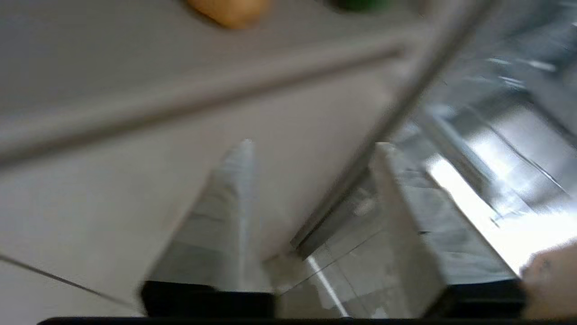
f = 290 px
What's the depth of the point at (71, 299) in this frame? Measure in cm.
52.1 centimetres
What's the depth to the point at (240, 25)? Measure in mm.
250 millimetres
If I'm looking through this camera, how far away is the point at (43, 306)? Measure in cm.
48.8 centimetres
